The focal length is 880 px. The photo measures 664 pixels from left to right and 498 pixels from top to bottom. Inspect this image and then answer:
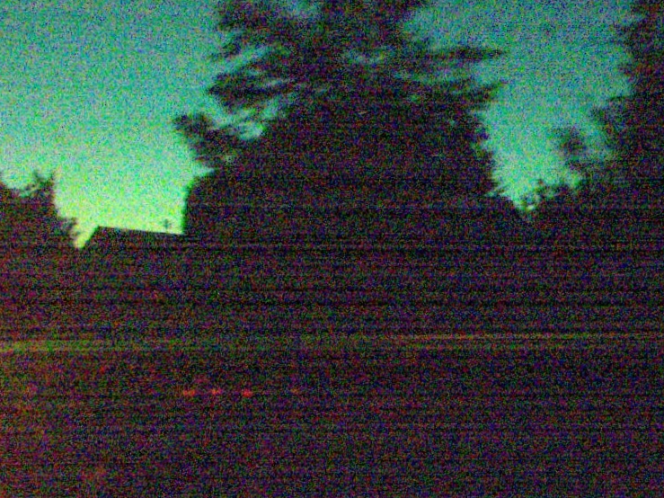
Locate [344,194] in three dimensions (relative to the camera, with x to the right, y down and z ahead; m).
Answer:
(0.41, -1.41, 24.69)

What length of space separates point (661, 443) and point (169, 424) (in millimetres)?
9763

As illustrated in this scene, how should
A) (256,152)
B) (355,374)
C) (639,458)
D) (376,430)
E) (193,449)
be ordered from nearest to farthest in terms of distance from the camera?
(639,458) < (193,449) < (376,430) < (355,374) < (256,152)

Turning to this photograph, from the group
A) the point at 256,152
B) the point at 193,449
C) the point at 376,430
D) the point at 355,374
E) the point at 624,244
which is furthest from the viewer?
the point at 256,152

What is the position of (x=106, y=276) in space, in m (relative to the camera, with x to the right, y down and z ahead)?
(-7.96, 1.05, 35.12)

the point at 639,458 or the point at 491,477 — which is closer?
the point at 491,477

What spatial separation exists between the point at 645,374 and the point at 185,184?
2152 inches

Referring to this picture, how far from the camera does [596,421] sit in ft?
45.3

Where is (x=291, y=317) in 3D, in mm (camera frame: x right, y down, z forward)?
(-869, 1541, 21300)

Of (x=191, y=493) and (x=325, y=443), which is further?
(x=325, y=443)

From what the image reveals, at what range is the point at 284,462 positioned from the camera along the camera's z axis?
11929mm

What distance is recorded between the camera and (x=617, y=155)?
1869 cm

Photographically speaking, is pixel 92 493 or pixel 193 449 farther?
pixel 193 449

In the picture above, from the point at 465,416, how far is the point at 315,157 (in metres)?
10.2

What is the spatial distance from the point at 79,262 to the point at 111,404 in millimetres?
13381

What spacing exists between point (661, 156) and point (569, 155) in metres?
2.14

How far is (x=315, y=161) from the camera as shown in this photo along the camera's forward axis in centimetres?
2451

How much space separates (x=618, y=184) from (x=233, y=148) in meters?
11.0

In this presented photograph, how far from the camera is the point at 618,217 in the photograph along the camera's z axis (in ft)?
61.7

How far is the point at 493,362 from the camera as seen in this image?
67.9 feet

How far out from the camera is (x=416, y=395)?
685 inches

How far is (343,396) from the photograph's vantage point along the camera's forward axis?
17.9m

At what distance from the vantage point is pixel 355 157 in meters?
25.4
